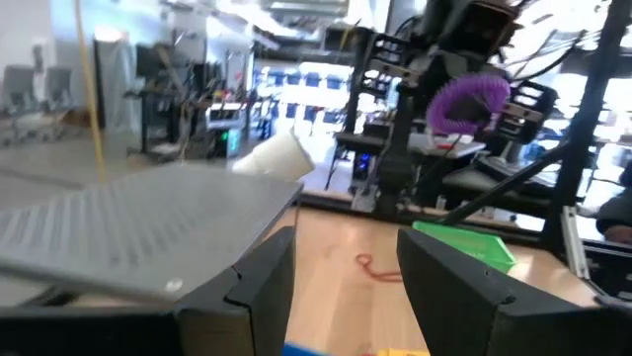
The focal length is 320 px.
Input: Compare the spot at pixel 229,233 with the spot at pixel 58,30: which one is closer to the camera? Tell me briefly.
Output: Going with the spot at pixel 229,233.
Input: What is the distance between the spot at pixel 482,17 and the spot at pixel 327,327, measured point to point? Tell me briefly.
Output: Around 0.363 metres, point to point.
Input: Which one's nearer, the spot at pixel 374,228 or the spot at pixel 482,17? Answer in a sentence.
Output: The spot at pixel 482,17 is nearer.
